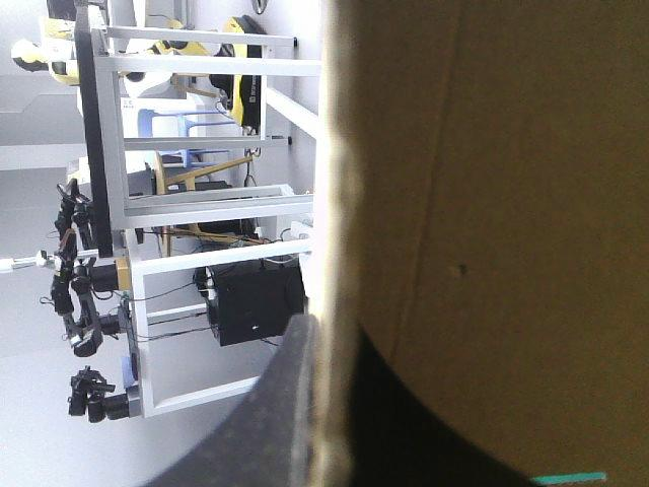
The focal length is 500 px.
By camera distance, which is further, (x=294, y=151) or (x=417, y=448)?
(x=294, y=151)

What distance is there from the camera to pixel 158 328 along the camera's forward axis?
2538 mm

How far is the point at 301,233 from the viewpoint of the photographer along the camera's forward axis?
87.86 inches

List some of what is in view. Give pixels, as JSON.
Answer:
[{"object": "board", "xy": [506, 203]}]

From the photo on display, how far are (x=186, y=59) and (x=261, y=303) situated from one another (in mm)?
1053

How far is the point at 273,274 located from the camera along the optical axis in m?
2.170

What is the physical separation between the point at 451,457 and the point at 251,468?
2.5 cm

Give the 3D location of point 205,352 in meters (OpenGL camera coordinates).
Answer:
(-0.663, -0.774, -2.904)

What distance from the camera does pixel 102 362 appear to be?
7.764 ft

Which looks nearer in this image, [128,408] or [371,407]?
[371,407]

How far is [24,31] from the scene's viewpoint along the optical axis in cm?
419.8

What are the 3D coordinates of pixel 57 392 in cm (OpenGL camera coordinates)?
(-143.2, -94.6, -276.0)

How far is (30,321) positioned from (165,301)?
1.219m

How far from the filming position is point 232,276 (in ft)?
6.880

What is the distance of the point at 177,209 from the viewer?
184.4cm

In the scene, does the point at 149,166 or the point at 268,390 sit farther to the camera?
the point at 149,166

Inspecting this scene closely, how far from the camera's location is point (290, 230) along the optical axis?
232.6 cm

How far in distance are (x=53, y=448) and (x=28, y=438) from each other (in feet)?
0.470
